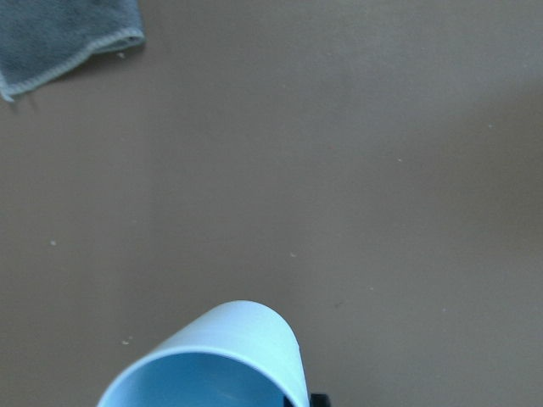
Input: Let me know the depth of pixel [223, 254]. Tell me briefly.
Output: Roughly 287 mm from the viewpoint.
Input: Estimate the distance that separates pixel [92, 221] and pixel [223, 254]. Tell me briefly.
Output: About 104 mm, straight-line.
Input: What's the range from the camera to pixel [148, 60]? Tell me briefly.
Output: Around 288 mm.
